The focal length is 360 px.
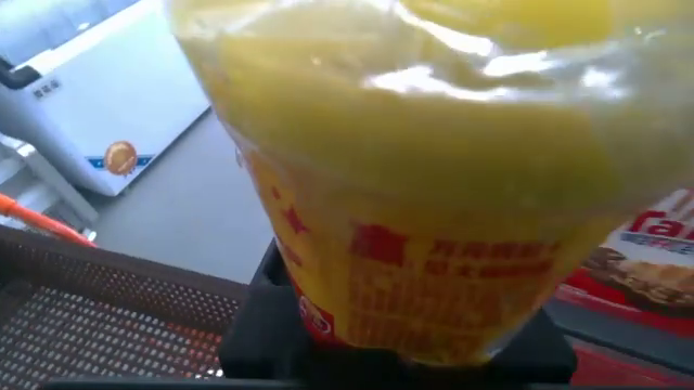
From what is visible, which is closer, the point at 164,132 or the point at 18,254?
the point at 18,254

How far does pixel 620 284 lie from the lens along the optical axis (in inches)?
9.25

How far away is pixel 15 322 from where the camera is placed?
441mm

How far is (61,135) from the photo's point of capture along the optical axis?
3.985 feet

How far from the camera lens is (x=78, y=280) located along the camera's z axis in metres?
0.435

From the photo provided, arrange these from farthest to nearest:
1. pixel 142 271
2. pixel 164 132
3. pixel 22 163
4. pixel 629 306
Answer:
pixel 164 132 > pixel 22 163 > pixel 142 271 > pixel 629 306

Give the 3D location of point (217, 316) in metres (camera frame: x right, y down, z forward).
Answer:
(-0.146, 0.132, 0.397)

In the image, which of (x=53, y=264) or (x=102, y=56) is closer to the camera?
(x=53, y=264)

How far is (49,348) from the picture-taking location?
420 millimetres

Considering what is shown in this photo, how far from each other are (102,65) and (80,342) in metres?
1.221

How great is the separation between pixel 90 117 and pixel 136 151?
8.84 inches

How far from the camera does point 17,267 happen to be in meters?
0.455

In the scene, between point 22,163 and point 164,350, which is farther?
point 22,163

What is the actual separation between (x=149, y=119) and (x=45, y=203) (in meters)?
0.486

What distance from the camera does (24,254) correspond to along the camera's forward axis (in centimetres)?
43.2

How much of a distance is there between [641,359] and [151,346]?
0.468 meters

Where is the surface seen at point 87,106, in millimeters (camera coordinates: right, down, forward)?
(-929, -323, 1265)

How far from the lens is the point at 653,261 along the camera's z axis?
0.698 ft

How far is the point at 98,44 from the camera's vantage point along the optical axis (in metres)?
1.269

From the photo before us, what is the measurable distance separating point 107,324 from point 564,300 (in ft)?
1.615

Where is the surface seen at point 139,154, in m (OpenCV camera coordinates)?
(-0.878, -0.182, 1.498)

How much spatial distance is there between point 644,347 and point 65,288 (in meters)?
0.609

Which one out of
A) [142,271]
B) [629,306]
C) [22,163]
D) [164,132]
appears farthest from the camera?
[164,132]
